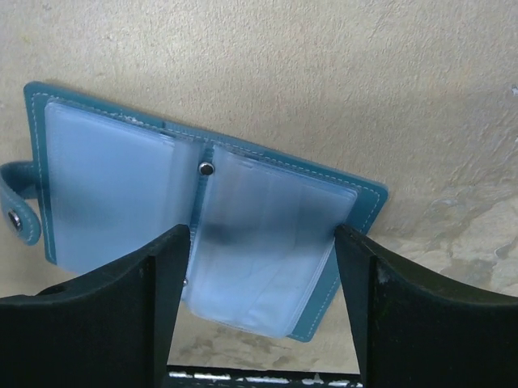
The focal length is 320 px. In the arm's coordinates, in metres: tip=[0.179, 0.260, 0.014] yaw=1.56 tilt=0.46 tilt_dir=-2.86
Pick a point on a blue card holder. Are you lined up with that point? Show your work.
Blue card holder: at (117, 174)
Where the gripper would land: (262, 230)
Error right in the picture ~ -0.064 m
Error up in the picture ~ 0.027 m
Picture right, in the arm's axes = (cos(yaw), sin(yaw)) = (cos(1.56), sin(1.56)) = (0.011, 1.000)
Picture up, in the arm's axes = (-sin(yaw), cos(yaw)) = (-1.000, 0.011)
Move = error right * picture right + error up * picture up = -0.064 * (0.011, 1.000) + 0.027 * (-1.000, 0.011) = (-0.028, -0.064) m
New position = tip + move = (0.179, 0.260) + (-0.028, -0.064) = (0.151, 0.196) m
Distance to move = sqrt((-0.028)**2 + (-0.064)**2) = 0.070 m
Lined up (within 0.02 m)? 0.070 >= 0.02, so no
